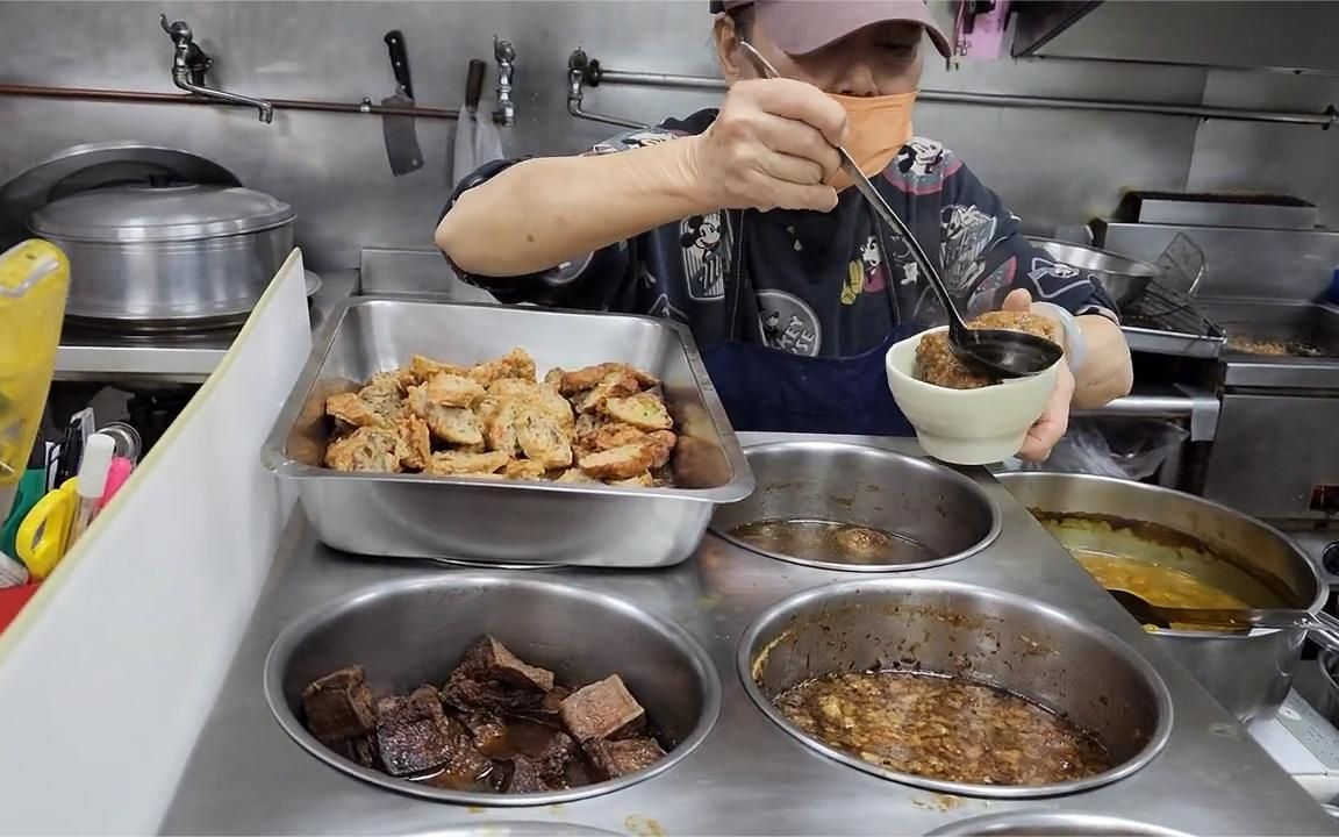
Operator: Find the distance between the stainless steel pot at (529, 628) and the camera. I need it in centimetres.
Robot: 91.8 cm
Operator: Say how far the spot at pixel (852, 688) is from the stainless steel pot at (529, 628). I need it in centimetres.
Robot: 21.3 cm
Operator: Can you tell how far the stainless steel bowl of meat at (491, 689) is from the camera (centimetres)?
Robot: 88.4 cm
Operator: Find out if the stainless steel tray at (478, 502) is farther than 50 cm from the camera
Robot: Yes
